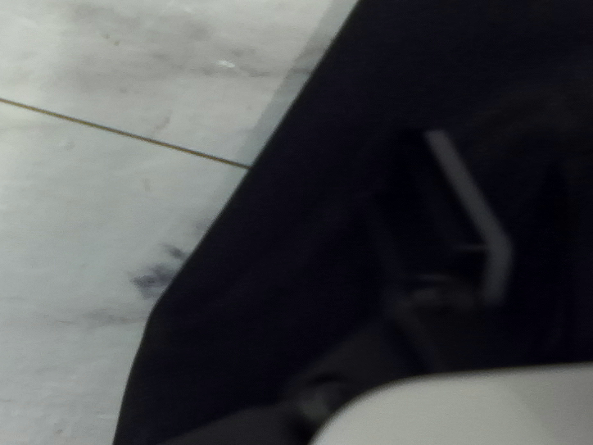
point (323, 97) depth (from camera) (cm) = 16.3
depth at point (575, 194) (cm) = 19.0
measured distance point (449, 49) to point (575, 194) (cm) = 4.8
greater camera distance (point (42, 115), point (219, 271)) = point (219, 271)
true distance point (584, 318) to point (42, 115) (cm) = 12.7
